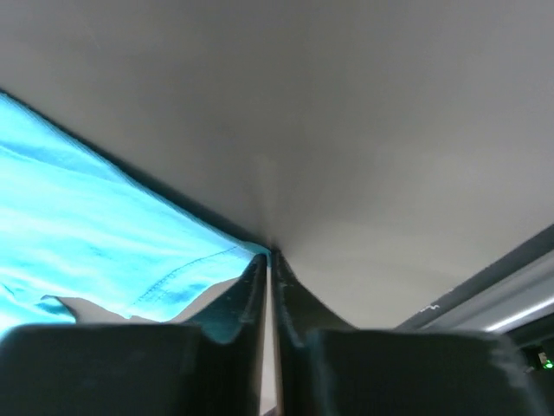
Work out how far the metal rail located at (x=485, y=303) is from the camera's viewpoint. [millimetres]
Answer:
It's roughly 176 mm from the lens.
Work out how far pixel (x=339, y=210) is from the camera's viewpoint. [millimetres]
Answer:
It's roughly 121 mm from the lens.
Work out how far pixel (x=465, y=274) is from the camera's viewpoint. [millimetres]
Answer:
It's roughly 145 mm from the lens.
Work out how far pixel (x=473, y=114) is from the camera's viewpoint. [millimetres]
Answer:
It's roughly 85 mm from the lens.
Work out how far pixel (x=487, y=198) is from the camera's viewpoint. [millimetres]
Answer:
It's roughly 108 mm from the lens.
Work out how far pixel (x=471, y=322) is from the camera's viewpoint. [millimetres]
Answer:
It's roughly 188 mm from the lens.
